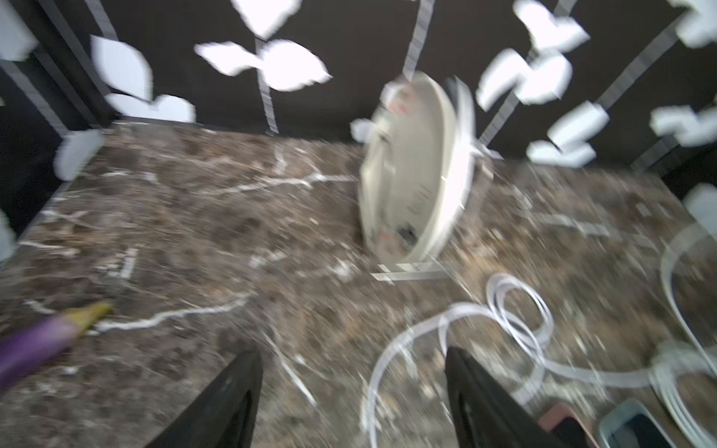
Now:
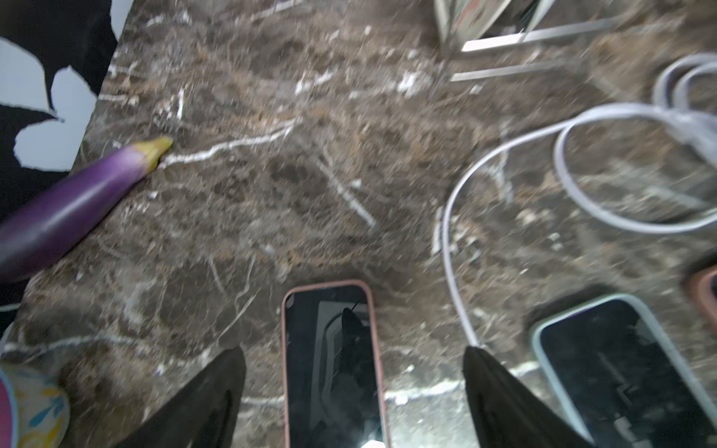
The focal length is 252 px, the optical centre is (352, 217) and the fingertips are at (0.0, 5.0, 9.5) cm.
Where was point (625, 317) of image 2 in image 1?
out of view
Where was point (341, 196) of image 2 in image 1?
[287, 373]
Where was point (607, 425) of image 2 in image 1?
out of view
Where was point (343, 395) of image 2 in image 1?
out of view
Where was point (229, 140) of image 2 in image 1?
[178, 309]
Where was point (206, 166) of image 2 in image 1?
[148, 335]
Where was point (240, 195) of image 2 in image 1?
[182, 372]
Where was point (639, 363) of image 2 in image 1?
out of view
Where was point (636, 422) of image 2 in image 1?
out of view
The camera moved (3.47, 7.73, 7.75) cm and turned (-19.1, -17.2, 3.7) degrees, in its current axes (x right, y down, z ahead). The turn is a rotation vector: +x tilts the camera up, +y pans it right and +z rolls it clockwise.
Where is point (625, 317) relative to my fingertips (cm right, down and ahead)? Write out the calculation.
In image 1: out of view, so can't triangulate
Estimated depth: about 16.8 cm
Right of the camera: about 18.3 cm
Down from the camera: about 6.3 cm
From the fingertips = (right, down, depth) - fingertips = (18.3, 6.3, 16.8) - (0.0, 5.0, 9.5) = (18.3, 1.3, 7.3) cm
Would closing now pinch that exact spot? no
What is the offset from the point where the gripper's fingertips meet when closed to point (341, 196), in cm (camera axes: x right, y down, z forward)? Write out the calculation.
In image 1: (287, 373)
Lens distortion: small, but non-square pixels can throw off triangulation
Estimated depth: about 23.4 cm
Right of the camera: about -1.0 cm
Down from the camera: about -1.8 cm
From the fingertips = (right, down, depth) - fingertips = (-1.0, -1.8, 23.4) - (0.0, 5.0, 9.5) = (-1.0, -6.8, 13.9) cm
Would closing now pinch that exact spot? no
